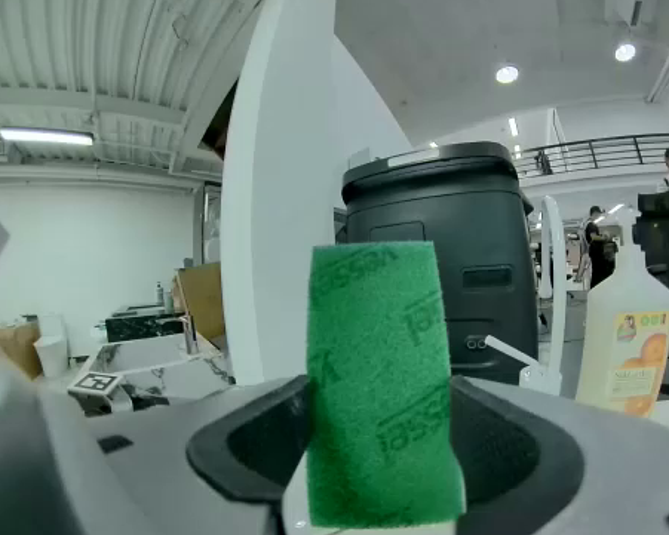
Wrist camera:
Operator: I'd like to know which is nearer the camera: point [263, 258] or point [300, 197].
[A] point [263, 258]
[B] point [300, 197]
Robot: A
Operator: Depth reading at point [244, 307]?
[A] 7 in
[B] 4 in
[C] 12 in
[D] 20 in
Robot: D
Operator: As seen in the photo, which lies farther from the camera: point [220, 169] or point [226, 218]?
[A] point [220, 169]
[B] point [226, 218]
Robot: A
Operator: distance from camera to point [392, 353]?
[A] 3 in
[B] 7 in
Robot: A
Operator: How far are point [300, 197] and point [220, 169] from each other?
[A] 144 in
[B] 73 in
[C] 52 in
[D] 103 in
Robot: A
